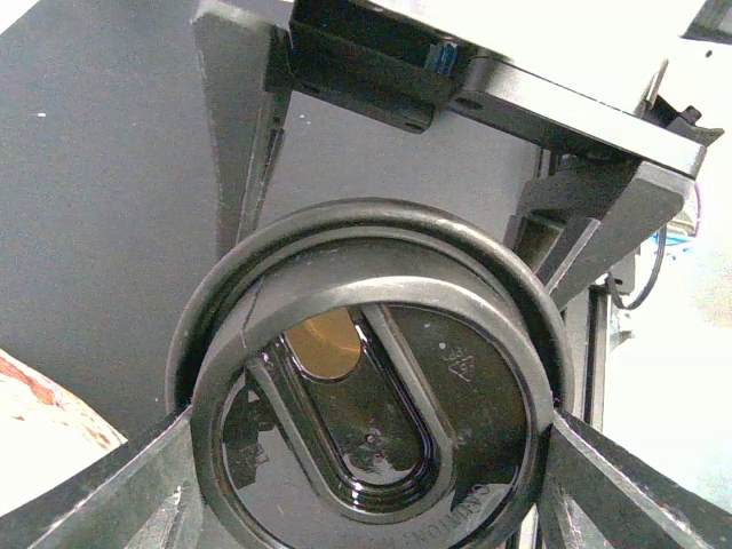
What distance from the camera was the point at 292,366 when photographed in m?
0.085

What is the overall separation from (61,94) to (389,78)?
1.880 ft

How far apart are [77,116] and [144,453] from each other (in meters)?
0.590

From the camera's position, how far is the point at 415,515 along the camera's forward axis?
0.090 metres

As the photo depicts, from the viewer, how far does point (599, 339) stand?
41.0 cm

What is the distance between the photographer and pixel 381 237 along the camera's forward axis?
0.093 m

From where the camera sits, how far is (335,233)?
0.092 metres

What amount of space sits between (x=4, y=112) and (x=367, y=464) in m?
0.650

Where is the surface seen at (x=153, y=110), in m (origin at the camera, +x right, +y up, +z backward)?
(-0.255, 0.201, -0.532)

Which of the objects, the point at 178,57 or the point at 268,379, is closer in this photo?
the point at 268,379

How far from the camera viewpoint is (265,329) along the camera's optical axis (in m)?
0.077

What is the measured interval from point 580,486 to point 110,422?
1.291 ft

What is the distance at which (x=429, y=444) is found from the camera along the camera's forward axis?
0.089 metres

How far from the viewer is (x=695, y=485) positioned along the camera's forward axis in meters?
0.354

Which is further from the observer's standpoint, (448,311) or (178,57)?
(178,57)

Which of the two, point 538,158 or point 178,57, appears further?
point 178,57

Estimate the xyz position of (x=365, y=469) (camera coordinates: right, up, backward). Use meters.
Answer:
(0.000, -0.039, -0.091)

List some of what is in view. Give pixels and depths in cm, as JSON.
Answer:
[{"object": "round black plastic lid", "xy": [376, 389], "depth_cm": 8.8}]
